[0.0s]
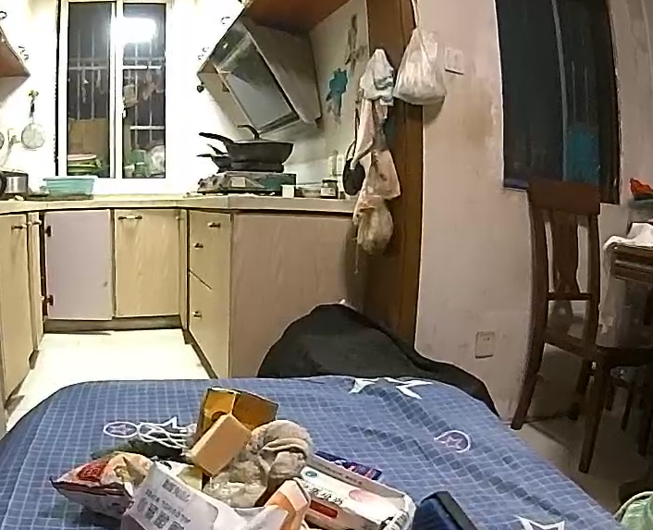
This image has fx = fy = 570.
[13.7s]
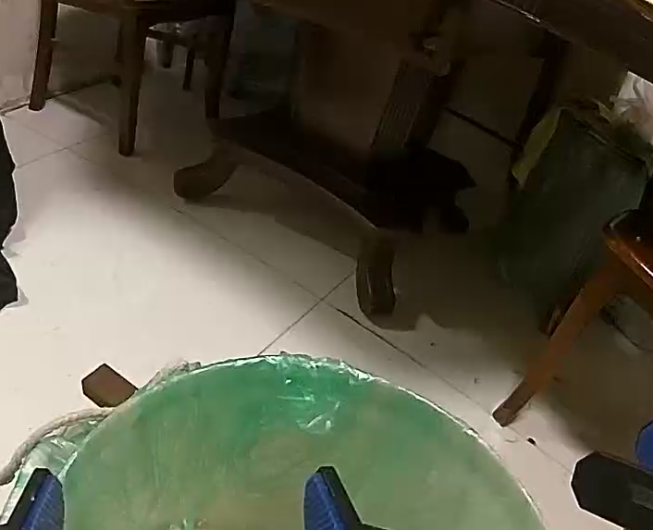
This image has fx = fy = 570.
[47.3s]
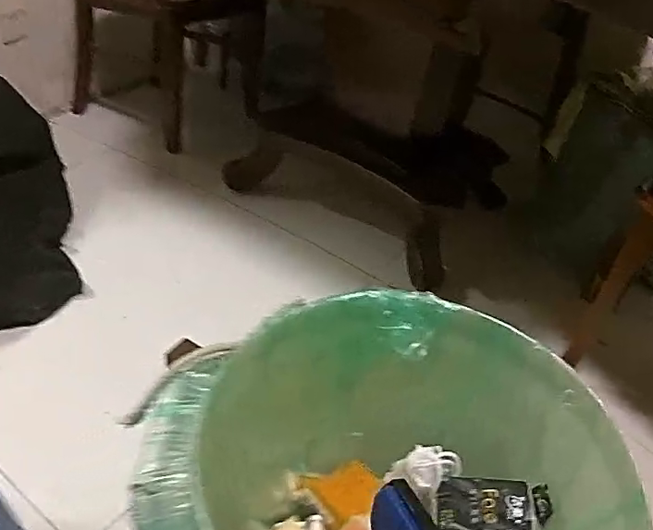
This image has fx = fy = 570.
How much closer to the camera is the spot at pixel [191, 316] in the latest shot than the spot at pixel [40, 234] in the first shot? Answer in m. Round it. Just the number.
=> 1.9
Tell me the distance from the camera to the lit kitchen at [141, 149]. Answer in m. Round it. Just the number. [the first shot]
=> 3.8
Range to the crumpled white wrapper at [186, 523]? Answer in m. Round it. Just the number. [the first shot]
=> 0.3
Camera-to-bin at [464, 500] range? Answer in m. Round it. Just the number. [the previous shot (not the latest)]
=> 0.3
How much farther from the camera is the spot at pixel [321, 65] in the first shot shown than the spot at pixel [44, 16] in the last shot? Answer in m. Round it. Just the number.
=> 1.2
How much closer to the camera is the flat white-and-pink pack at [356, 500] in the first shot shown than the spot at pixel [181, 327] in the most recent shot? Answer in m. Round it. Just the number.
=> 0.5
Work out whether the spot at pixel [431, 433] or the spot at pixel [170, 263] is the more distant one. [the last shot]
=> spot at pixel [170, 263]
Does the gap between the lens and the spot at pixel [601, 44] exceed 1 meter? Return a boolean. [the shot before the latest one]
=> False
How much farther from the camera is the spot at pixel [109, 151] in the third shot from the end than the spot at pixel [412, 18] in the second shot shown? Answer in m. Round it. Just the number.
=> 3.0
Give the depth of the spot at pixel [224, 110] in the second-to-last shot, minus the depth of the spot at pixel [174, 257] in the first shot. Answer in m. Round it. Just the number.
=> -1.7
